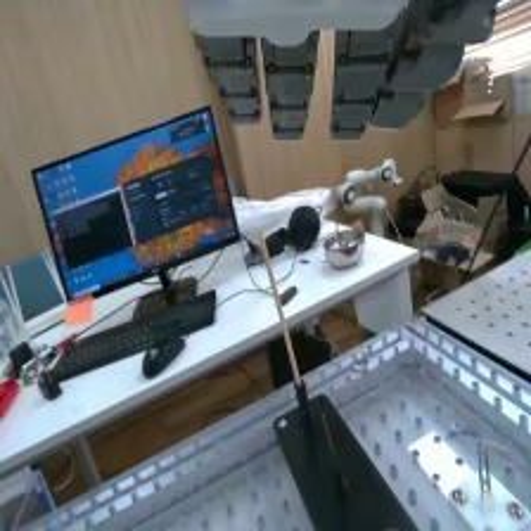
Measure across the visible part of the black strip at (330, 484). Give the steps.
True span ≈ 6.7 cm
Opposite edges: (303, 503), (368, 458)
Span in pixels = √((368 − 303)² + (503 − 458)²) = 79 px
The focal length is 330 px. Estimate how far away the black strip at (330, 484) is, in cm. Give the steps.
Distance from the camera = focal length × true span / span in pixels = 330 × 6.7 / 79 = 28.0 cm
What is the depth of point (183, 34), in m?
2.527
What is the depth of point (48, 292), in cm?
219.0
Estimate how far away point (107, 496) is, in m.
0.374
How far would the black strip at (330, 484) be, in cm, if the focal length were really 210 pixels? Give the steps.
Distance from the camera = focal length × true span / span in pixels = 210 × 6.7 / 79 = 17.8 cm
